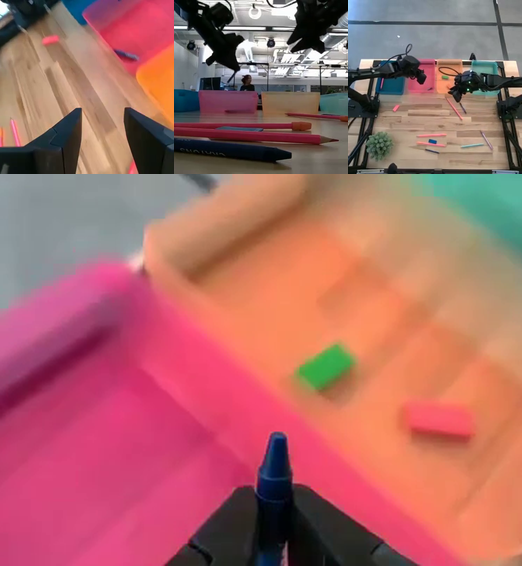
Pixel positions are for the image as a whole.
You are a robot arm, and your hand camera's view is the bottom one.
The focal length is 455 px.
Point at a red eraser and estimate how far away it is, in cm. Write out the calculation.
Location: (438, 422)
Opposite edges: (404, 414), (475, 426)
Size in pixels = √((475 - 404)² + (426 - 414)²) = 72 px
True size ≈ 4.9 cm
Depth = focal length × true size / size in pixels = 455 × 4.9 / 72 = 31.0 cm
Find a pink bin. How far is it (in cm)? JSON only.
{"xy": [38, 469], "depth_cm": 25.3}
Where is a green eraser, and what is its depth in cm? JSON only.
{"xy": [323, 366], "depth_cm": 30.0}
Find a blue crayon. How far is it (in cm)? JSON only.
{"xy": [273, 473], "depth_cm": 9.6}
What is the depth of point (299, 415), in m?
0.214
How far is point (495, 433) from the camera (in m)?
0.307
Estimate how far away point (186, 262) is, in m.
0.304
